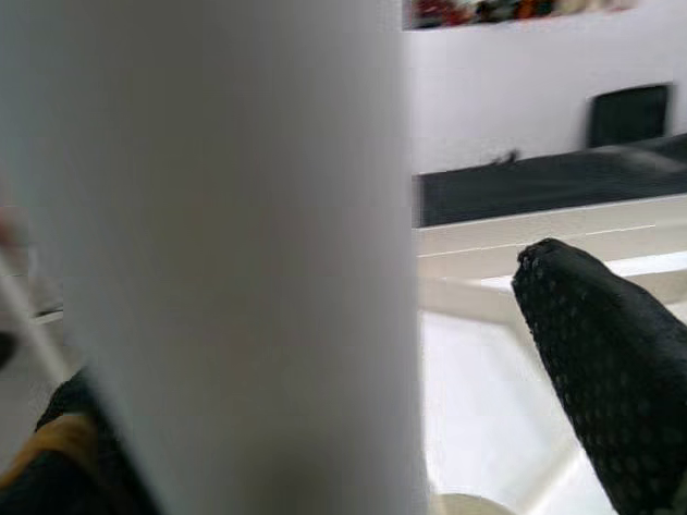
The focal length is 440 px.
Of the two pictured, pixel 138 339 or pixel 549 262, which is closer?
pixel 138 339

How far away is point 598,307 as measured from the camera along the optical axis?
2.76 inches

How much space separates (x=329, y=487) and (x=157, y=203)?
0.04m

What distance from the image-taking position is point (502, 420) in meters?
0.25

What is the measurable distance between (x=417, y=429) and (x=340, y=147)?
0.160 feet

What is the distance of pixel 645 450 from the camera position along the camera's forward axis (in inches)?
2.37

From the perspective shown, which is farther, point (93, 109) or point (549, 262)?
point (549, 262)

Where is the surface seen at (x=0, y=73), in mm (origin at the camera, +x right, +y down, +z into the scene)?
(-37, -20, 47)

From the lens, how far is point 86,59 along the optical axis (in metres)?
0.04

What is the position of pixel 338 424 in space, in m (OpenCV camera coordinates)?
(-0.001, 0.021, 0.056)

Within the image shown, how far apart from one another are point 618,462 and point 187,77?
0.245 ft

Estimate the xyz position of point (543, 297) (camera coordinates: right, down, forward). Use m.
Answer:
(0.037, 0.007, 0.081)

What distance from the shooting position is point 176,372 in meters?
0.05

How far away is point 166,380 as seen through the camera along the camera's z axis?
4.8 centimetres

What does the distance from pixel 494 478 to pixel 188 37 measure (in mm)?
233

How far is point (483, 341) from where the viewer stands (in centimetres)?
30.8

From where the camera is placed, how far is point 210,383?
4.8cm

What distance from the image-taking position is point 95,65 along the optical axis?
0.04 metres

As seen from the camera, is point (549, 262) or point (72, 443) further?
point (549, 262)

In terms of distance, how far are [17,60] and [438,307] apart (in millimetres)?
322

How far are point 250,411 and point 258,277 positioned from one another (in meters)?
0.02
